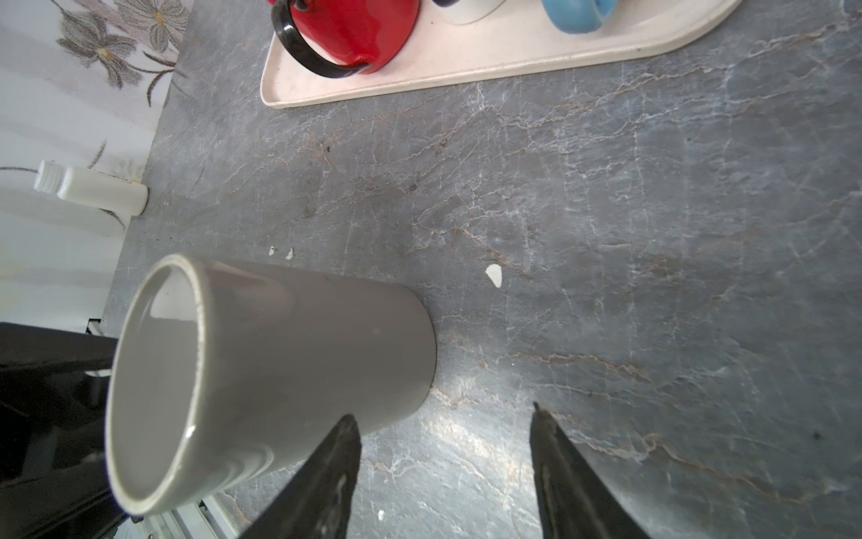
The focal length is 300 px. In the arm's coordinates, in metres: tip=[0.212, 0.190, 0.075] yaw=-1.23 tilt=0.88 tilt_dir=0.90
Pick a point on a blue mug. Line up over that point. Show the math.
Blue mug: pixel (576, 19)
Going straight down, the gripper lands at: (513, 398)
Gap right in the picture ≈ 0.051 m
Gap up in the picture ≈ 0.140 m
Picture right, in the arm's axes = (cos(yaw), sin(yaw)) = (cos(-1.23), sin(-1.23)) = (0.334, -0.942)
Picture up, in the arm's axes = (-sin(yaw), cos(yaw)) = (0.942, 0.334)
Move = gap right × picture right + gap up × picture up = 0.051 × (0.334, -0.942) + 0.140 × (0.942, 0.334) = (0.149, -0.001) m
New position = tip + move = (0.212, 0.190) + (0.149, -0.001) = (0.361, 0.189) m
Distance to move = √(0.149² + (-0.001)²) = 0.149 m
Lined up before moving (within 0.02 m)? 0.149 ≥ 0.02, so no
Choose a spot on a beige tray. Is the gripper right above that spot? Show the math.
Beige tray: pixel (513, 41)
Going straight down, the gripper lands at: (513, 398)
Gap right in the picture ≈ 0.015 m
Gap up in the picture ≈ 0.186 m
Picture right, in the arm's axes = (cos(yaw), sin(yaw)) = (cos(-1.23), sin(-1.23)) = (0.334, -0.942)
Picture up, in the arm's axes = (-sin(yaw), cos(yaw)) = (0.942, 0.334)
Move = gap right × picture right + gap up × picture up = 0.015 × (0.334, -0.942) + 0.186 × (0.942, 0.334) = (0.180, 0.048) m
New position = tip + move = (0.212, 0.190) + (0.180, 0.048) = (0.392, 0.238) m
Distance to move = √(0.180² + 0.048²) = 0.186 m
Lined up (within 0.02 m)? 0.186 ≥ 0.02, so no
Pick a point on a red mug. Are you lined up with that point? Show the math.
Red mug: pixel (360, 30)
Going straight down, the gripper lands at: (513, 398)
Gap right in the picture ≈ -0.078 m
Gap up in the picture ≈ 0.218 m
Picture right, in the arm's axes = (cos(yaw), sin(yaw)) = (cos(-1.23), sin(-1.23)) = (0.334, -0.942)
Picture up, in the arm's axes = (-sin(yaw), cos(yaw)) = (0.942, 0.334)
Move = gap right × picture right + gap up × picture up = -0.078 × (0.334, -0.942) + 0.218 × (0.942, 0.334) = (0.179, 0.146) m
New position = tip + move = (0.212, 0.190) + (0.179, 0.146) = (0.391, 0.336) m
Distance to move = √(0.179² + 0.146²) = 0.231 m
Lined up (within 0.02 m)? 0.231 ≥ 0.02, so no
